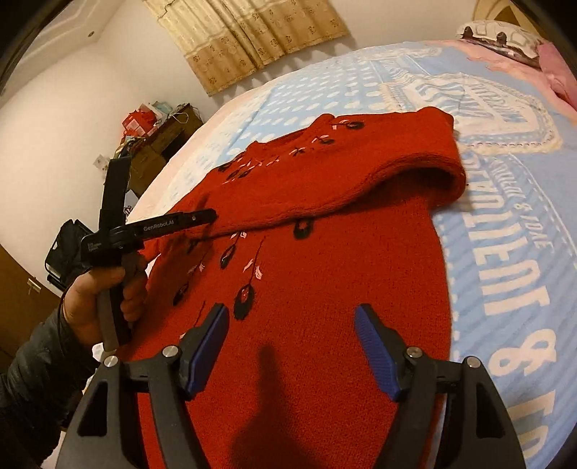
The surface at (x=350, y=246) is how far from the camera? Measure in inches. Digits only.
5.8
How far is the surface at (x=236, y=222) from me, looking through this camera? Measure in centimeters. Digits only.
22.4
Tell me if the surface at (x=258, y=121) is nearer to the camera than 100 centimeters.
Yes.
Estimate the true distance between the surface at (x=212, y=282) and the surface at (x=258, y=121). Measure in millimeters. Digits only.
484
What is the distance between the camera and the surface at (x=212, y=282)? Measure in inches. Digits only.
7.8
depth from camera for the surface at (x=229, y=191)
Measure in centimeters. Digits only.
28.9
